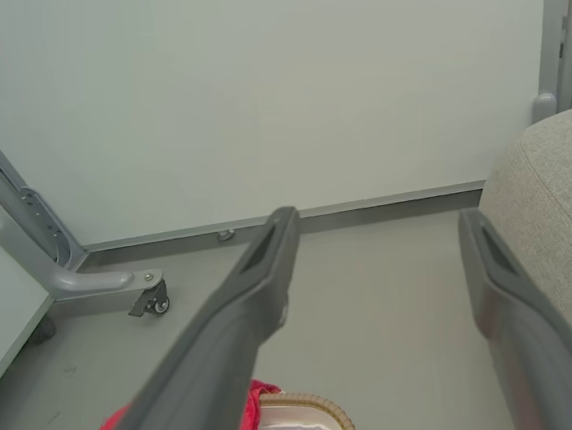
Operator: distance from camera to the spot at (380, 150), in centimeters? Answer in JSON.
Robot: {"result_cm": 70.2}
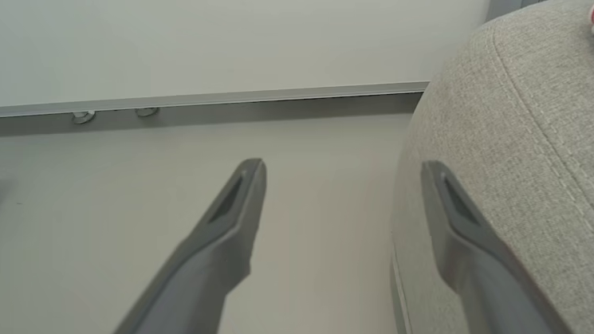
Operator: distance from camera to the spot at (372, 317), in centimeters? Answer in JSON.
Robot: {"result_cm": 44.0}
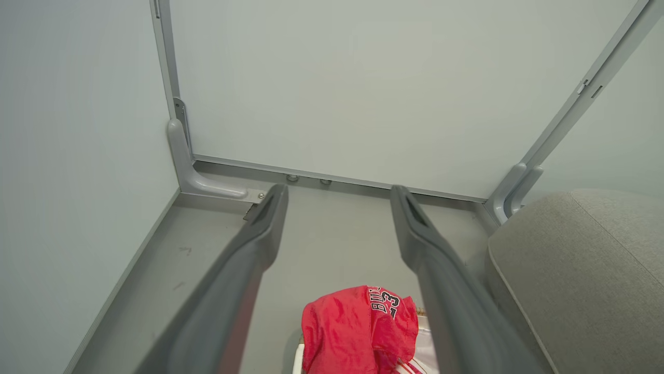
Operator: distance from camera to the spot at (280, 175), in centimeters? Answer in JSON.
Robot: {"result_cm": 82.8}
